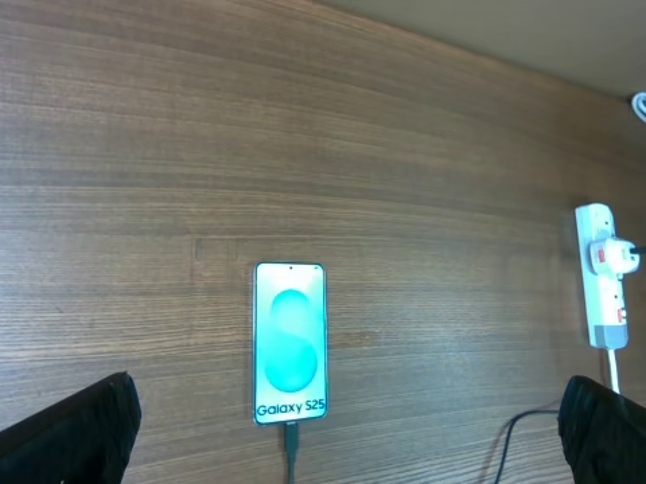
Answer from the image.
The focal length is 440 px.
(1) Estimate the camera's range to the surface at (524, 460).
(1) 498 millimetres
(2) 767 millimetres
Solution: 1
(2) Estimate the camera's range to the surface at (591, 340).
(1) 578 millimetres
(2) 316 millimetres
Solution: 1
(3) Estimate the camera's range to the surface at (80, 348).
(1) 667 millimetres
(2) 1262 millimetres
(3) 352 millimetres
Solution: 3
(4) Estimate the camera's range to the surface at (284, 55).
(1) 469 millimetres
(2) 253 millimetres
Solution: 1
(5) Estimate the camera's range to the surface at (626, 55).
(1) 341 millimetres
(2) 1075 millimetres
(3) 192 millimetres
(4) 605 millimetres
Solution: 4
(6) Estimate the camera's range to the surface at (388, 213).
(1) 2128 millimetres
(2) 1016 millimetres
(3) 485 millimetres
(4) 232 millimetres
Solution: 3
